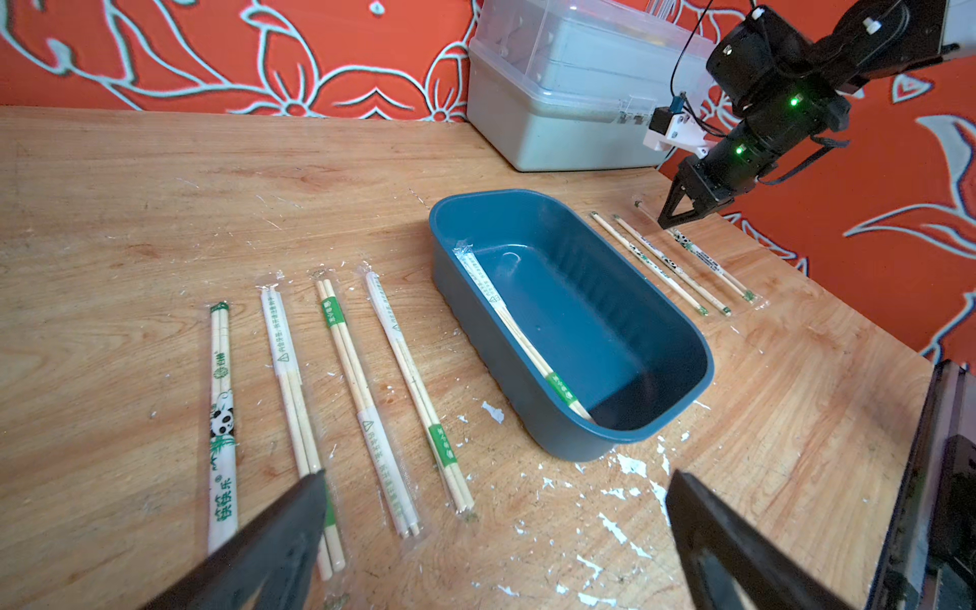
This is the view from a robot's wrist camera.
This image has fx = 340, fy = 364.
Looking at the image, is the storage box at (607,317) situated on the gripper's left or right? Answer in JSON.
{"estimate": "right"}
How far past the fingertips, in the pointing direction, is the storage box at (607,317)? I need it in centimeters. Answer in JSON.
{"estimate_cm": 23.0}
